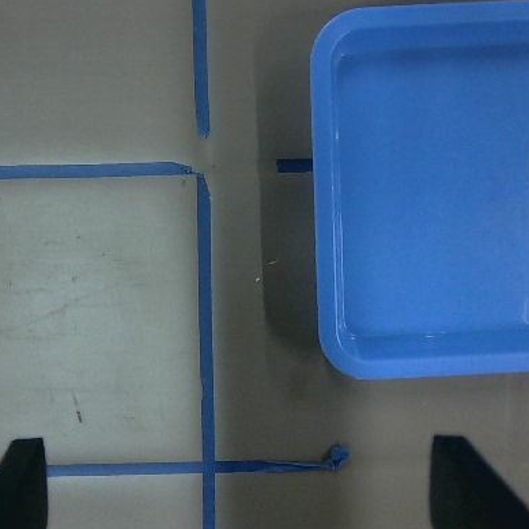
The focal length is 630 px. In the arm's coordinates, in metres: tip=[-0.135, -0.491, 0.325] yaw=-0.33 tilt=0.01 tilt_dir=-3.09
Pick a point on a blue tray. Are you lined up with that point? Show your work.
Blue tray: at (468, 120)
Spot straight below the gripper: (212, 245)
Gap right in the picture ~ 0.191 m
Gap up in the picture ~ 0.095 m
Picture right, in the arm's axes = (cos(yaw), sin(yaw)) = (cos(-0.33), sin(-0.33)) = (0.946, -0.324)
Picture up, in the arm's axes = (-sin(yaw), cos(yaw)) = (0.324, 0.946)
Move = gap right * picture right + gap up * picture up = 0.191 * (0.946, -0.324) + 0.095 * (0.324, 0.946) = (0.211, 0.028) m
New position = tip + move = (-0.135, -0.491) + (0.211, 0.028) = (0.076, -0.463) m
Distance to move = sqrt(0.211**2 + 0.028**2) = 0.213 m
Lined up (within 0.02 m)? 0.213 >= 0.02, so no
